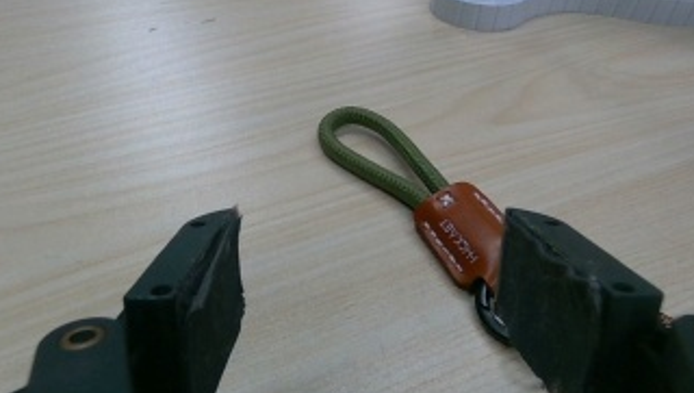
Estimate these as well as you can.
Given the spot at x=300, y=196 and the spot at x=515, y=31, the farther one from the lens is the spot at x=515, y=31.
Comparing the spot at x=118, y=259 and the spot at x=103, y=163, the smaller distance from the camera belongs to the spot at x=118, y=259.
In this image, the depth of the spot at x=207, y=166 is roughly 18.4 cm.
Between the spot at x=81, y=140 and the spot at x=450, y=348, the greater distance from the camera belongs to the spot at x=81, y=140.
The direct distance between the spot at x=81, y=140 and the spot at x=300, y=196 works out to 9.8 cm.
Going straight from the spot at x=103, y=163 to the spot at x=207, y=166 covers 4.1 cm.
